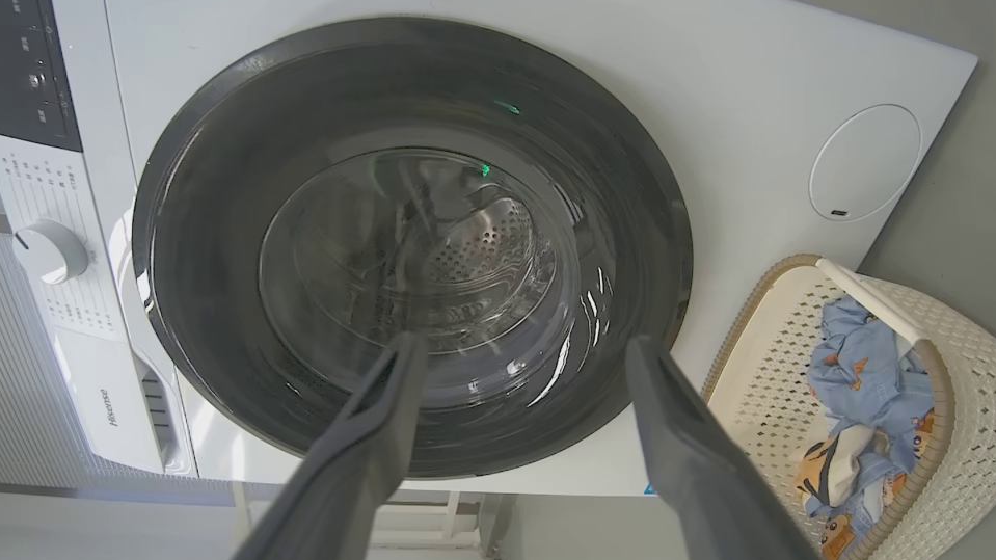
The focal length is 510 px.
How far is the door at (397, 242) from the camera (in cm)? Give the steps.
Actual span ≈ 43.8 cm
Opposite edges: (139, 192), (687, 299)
Span in pixels = √((687 - 139)² + (299 - 192)²) = 558 px
Distance = focal length · actual span / span in pixels = 510 · 43.8 / 558 = 40.0 cm
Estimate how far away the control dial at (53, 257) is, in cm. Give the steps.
Actual span ≈ 5.4 cm
Opposite edges: (33, 220), (66, 280)
Span in pixels = √((66 - 33)² + (280 - 220)²) = 68 px
Distance = focal length · actual span / span in pixels = 510 · 5.4 / 68 = 40.5 cm
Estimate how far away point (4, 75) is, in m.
0.352
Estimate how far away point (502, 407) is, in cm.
54.5
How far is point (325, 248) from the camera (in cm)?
47.6
